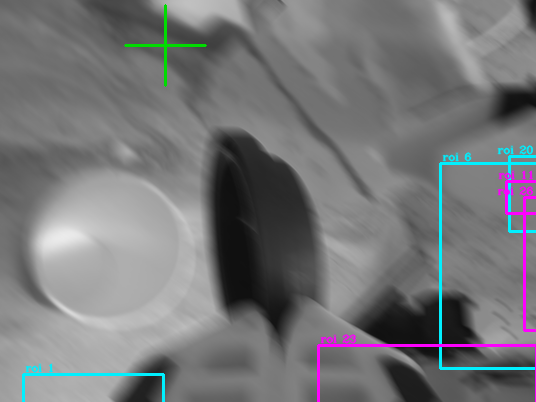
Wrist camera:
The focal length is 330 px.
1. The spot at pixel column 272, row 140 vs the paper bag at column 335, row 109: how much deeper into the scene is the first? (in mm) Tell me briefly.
60 mm.
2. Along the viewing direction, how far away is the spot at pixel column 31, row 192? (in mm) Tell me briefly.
Approximately 260 mm.
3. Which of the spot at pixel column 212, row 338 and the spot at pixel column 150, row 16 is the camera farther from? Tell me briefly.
The spot at pixel column 150, row 16 is further away.
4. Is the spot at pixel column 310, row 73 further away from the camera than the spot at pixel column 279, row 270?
Yes.
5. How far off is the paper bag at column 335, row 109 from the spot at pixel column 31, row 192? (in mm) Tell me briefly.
Looks like 269 mm.
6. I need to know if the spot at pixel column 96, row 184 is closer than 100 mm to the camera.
No.
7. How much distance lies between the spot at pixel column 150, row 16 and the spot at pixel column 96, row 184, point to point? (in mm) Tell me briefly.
Around 272 mm.
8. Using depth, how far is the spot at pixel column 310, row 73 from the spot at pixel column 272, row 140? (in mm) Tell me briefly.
I get 89 mm.
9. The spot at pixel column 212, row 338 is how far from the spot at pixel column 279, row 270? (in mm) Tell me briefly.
Estimated: 21 mm.
